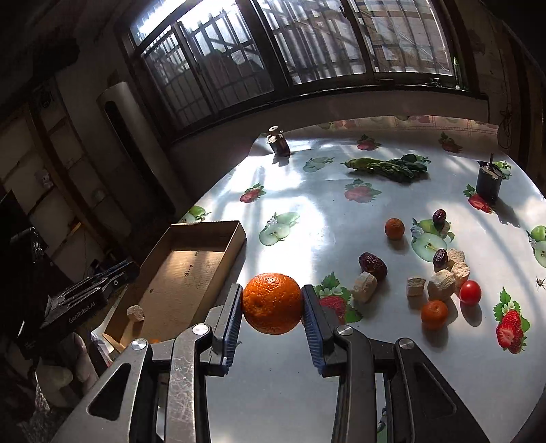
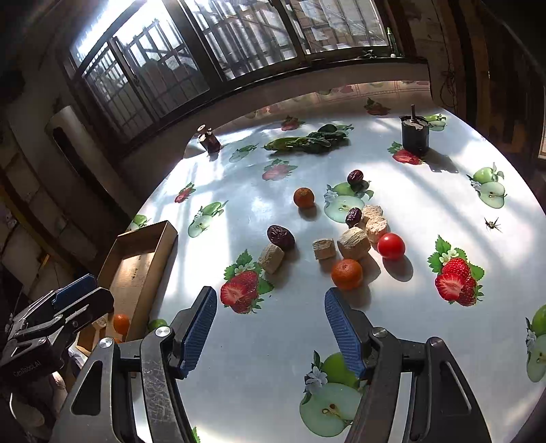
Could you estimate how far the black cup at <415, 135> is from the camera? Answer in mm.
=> 279
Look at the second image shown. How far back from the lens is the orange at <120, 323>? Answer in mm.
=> 257
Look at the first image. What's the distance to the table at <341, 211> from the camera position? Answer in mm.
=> 362
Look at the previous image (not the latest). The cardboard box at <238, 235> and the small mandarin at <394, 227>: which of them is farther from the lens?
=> cardboard box
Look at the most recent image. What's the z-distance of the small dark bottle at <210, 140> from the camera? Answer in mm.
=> 651
